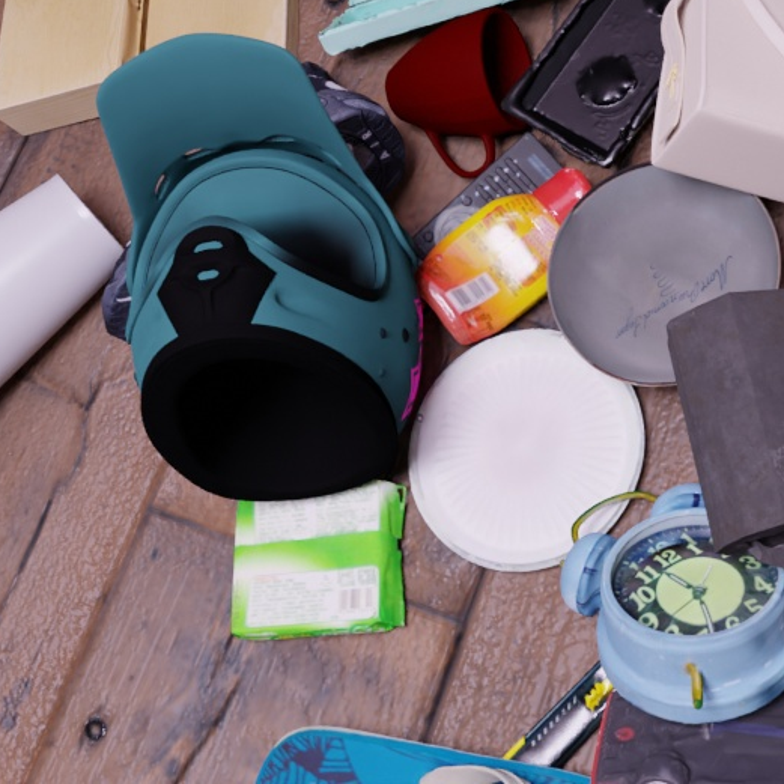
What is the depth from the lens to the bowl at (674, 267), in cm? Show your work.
Opposite edges: (585, 358), (760, 198)
Real span parallel to the image plane ≈ 14.9 cm
Apparent span = √((760 - 585)² + (358 - 198)²) = 237 px
Focal length ≈ 1380 px
Depth = focal length × real span / apparent span = 1380 × 14.9 / 237 = 86.8 cm
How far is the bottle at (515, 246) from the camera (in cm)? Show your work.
Opposite edges: (432, 310), (591, 184)
Real span parallel to the image plane ≈ 13.4 cm
Apparent span = √((591 - 432)² + (310 - 184)²) = 203 px
Depth = focal length × real span / apparent span = 1380 × 13.4 / 203 = 91.1 cm
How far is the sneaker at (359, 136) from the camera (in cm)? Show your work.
Opposite edges: (352, 90), (119, 338)
Real span parallel to the image plane ≈ 24.5 cm
Apparent span = √((352 - 119)² + (338 - 90)²) = 340 px
Depth = focal length × real span / apparent span = 1380 × 24.5 / 340 = 99.4 cm
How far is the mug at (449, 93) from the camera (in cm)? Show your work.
Opposite edges: (510, 15), (405, 122)
Real span parallel to the image plane ≈ 10.5 cm
Apparent span = √((510 - 405)² + (122 - 15)²) = 150 px
Depth = focal length × real span / apparent span = 1380 × 10.5 / 150 = 96.6 cm
